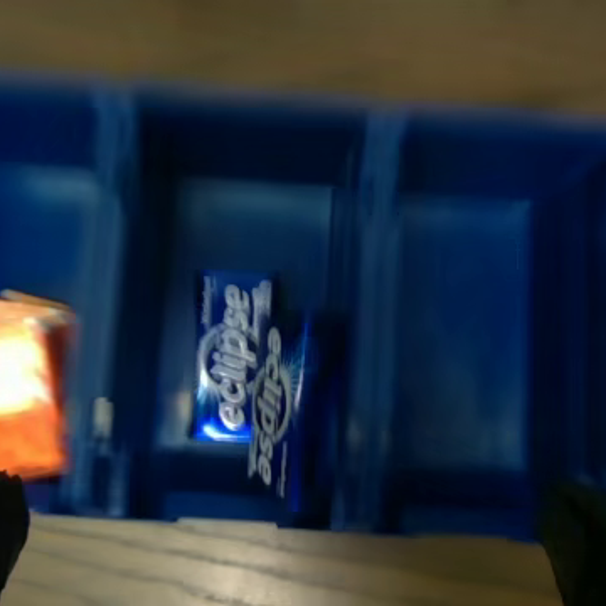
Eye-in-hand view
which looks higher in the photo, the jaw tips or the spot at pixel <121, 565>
The jaw tips.

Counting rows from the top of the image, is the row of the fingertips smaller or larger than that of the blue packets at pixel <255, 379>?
Larger.

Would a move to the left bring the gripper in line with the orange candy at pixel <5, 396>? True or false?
True.

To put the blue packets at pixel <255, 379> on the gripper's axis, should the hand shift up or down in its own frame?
Down.

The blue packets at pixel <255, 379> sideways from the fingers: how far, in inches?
Left: 0.7 inches.

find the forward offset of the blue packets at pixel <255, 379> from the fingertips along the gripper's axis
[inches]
Approximately 4.8 inches.

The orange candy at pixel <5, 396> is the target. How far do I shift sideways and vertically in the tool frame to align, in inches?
Left: 4.4 inches; down: 2.3 inches.

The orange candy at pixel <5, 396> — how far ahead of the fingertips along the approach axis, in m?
Approximately 0.097 meters.

